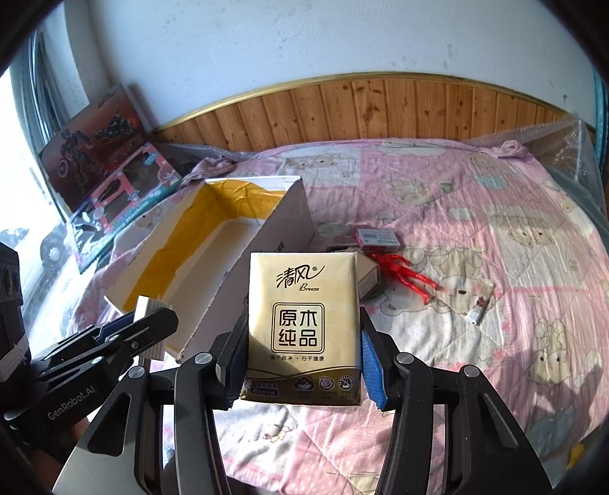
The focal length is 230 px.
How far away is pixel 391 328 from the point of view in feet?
0.925

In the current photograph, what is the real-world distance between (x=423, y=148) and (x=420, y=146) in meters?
0.014

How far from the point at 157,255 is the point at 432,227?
0.503 m

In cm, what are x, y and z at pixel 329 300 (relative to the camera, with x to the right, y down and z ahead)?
(1.2, 2.1, 10.1)

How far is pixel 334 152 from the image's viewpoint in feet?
2.142

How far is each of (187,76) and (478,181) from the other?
0.939m

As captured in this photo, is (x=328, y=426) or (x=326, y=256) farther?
(x=328, y=426)

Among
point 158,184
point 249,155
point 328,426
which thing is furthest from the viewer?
point 249,155

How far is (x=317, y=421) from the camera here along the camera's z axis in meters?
0.220

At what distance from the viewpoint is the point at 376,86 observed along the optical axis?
20.28 inches

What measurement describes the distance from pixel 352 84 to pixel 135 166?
78.8 cm

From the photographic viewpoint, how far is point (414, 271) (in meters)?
0.330

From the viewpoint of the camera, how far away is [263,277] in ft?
0.357

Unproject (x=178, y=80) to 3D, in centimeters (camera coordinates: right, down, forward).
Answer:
(-43.2, -60.7, 57.4)

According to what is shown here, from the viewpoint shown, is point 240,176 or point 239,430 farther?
point 240,176

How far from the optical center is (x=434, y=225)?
0.382 metres

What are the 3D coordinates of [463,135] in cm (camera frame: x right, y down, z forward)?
(50.5, -36.3, 53.3)

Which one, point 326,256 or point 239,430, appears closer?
point 326,256

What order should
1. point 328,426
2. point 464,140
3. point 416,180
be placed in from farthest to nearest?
point 464,140
point 416,180
point 328,426

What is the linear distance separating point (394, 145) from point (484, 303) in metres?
0.527

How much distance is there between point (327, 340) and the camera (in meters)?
0.093

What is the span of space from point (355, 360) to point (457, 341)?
0.796 ft

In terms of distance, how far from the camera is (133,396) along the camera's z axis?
0.165 ft
